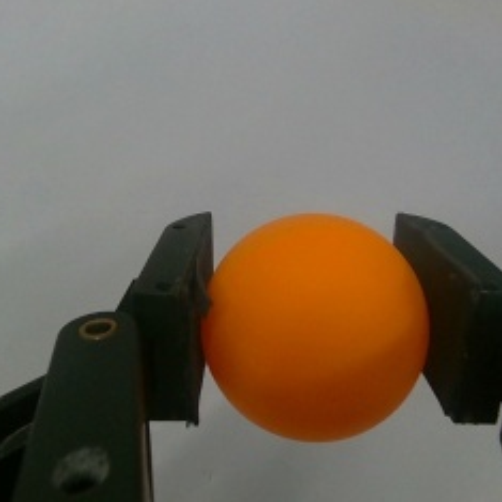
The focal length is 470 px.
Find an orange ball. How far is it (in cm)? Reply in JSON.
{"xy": [317, 321], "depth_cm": 7.9}
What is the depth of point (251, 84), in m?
0.222
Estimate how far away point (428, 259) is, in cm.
9.2
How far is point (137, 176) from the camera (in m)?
0.194
